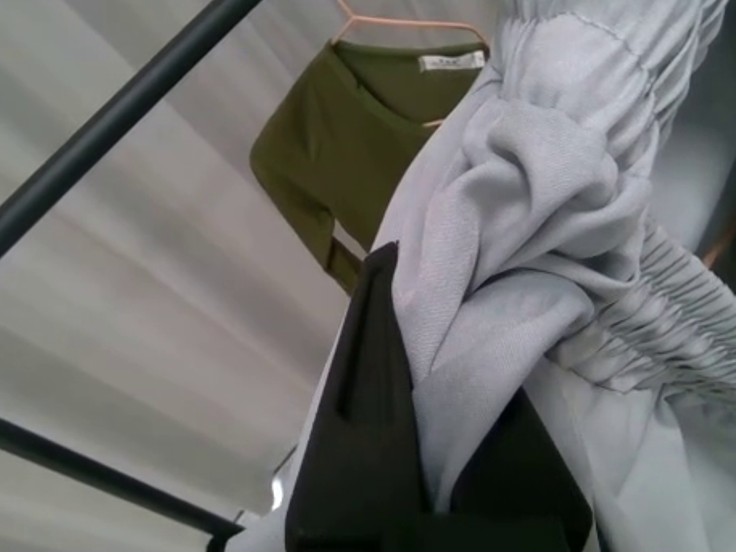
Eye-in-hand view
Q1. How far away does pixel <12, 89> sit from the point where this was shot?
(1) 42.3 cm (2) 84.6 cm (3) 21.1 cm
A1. 2

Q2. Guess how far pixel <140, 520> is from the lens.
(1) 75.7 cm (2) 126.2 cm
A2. 2

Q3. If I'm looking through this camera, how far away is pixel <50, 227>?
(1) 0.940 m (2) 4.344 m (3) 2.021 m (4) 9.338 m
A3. 1

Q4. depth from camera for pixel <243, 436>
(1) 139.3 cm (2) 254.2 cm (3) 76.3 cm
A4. 1

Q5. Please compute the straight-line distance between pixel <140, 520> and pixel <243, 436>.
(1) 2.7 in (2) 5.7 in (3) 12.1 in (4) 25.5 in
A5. 3

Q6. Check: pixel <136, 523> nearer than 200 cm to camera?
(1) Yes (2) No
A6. 1

